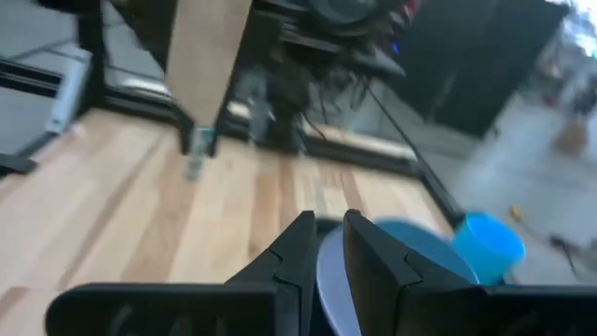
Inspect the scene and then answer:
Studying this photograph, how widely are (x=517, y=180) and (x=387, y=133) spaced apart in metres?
1.55

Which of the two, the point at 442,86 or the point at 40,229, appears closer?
the point at 40,229

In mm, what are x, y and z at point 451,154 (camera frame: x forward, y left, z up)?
(3540, -1789, 179)

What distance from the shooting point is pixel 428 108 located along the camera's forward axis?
4079 mm

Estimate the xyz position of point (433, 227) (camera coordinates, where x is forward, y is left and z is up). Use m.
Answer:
(0.589, -0.261, -0.112)

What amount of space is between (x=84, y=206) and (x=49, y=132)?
19.5cm

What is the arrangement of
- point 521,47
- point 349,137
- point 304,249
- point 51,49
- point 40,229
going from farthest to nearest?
1. point 521,47
2. point 51,49
3. point 349,137
4. point 40,229
5. point 304,249

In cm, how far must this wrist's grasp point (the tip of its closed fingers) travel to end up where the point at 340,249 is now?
33.1

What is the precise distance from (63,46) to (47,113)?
314.9cm

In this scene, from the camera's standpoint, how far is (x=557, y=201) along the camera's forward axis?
10.590 feet

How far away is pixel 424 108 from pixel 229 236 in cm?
419.5

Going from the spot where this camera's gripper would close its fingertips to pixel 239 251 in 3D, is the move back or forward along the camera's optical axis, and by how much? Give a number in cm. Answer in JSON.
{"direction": "forward", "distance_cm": 29.5}

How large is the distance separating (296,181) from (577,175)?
5153 millimetres

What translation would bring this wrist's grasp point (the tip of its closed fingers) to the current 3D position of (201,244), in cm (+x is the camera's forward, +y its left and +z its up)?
(28.6, 13.8, -7.9)

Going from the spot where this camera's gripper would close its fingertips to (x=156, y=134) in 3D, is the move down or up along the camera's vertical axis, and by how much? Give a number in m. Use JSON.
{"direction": "up", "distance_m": 0.084}

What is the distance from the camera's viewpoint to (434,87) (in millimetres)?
3941

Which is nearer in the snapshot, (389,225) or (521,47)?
(389,225)

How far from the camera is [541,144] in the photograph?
4686mm

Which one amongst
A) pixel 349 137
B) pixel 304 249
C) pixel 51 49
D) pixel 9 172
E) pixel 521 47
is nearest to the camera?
pixel 304 249

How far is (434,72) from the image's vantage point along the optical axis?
12.674ft

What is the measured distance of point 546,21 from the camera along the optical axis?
3307 millimetres

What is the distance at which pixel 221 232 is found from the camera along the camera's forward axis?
421 millimetres

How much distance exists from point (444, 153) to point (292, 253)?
150.36 inches

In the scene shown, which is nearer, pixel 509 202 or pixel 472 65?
pixel 509 202

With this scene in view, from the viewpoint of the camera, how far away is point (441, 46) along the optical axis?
3704 mm

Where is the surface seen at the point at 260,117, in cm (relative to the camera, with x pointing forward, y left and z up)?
(65.8, 8.4, 11.4)

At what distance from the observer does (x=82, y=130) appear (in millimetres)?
518
